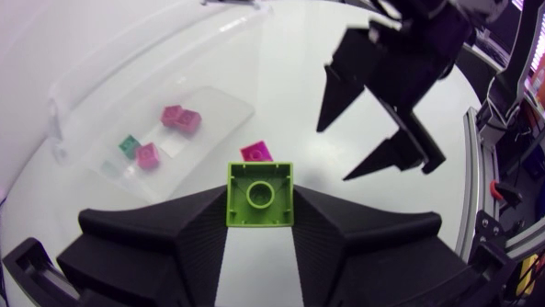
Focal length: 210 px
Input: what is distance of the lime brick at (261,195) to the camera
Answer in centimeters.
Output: 10.6
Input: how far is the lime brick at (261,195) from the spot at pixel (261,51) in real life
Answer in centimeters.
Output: 44.9
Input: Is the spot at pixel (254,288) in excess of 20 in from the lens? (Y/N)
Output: N
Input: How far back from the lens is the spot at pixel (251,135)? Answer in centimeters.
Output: 32.1
